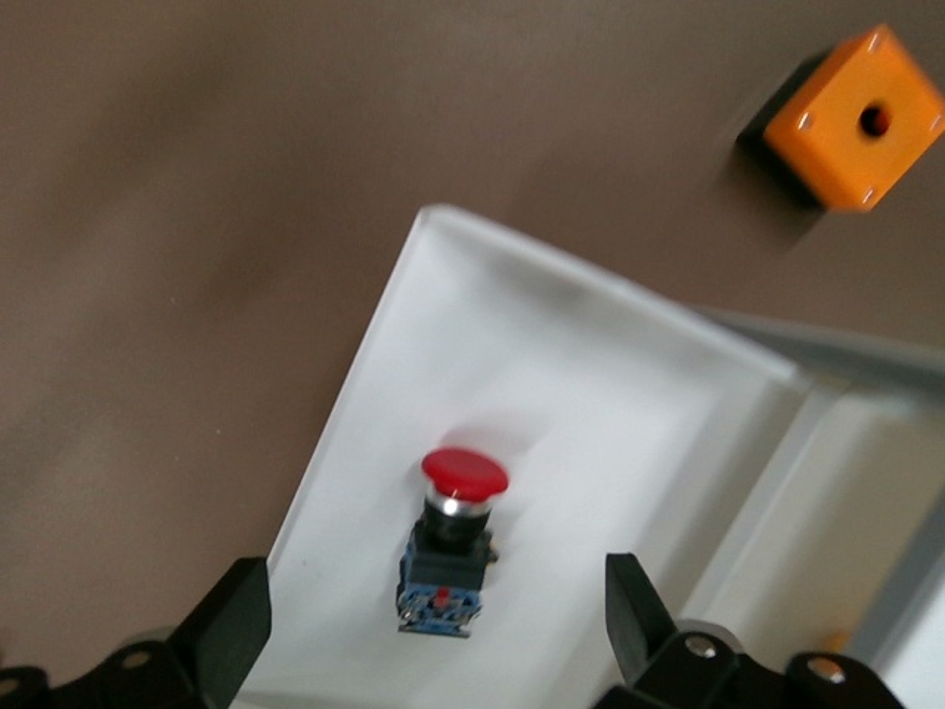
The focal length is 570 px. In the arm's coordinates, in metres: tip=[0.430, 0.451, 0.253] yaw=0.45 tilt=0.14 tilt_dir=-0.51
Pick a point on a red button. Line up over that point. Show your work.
Red button: pixel (449, 548)
Going straight down, the gripper lands at: (432, 444)
Gap right in the image ≈ 0.006 m
Gap up in the image ≈ -0.043 m
Image right, in the arm's axes = (cos(yaw), sin(yaw)) = (cos(0.45), sin(0.45)) = (0.900, 0.435)
Image up, in the arm's axes = (-sin(yaw), cos(yaw)) = (-0.435, 0.900)
Move = gap right × image right + gap up × image up = 0.006 × (0.900, 0.435) + (-0.043) × (-0.435, 0.900) = (0.024, -0.036) m
Goal = tip + move = (0.430, 0.451) + (0.024, -0.036) = (0.454, 0.415) m
Distance to move = √(0.024² + (-0.036)²) = 0.043 m
Already lined up (within 0.02 m)? 0.043 ≥ 0.02, so no
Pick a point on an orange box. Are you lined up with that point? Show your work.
Orange box: pixel (863, 123)
Going straight down, the gripper lands at: (432, 444)
Gap right in the image ≈ 0.269 m
Gap up in the image ≈ 0.153 m
Image right, in the arm's axes = (cos(yaw), sin(yaw)) = (cos(0.45), sin(0.45)) = (0.900, 0.435)
Image up, in the arm's axes = (-sin(yaw), cos(yaw)) = (-0.435, 0.900)
Move = gap right × image right + gap up × image up = 0.269 × (0.900, 0.435) + 0.153 × (-0.435, 0.900) = (0.176, 0.255) m
Goal = tip + move = (0.430, 0.451) + (0.176, 0.255) = (0.606, 0.706) m
Distance to move = √(0.176² + 0.255²) = 0.310 m
Lined up (within 0.02 m)? 0.310 ≥ 0.02, so no
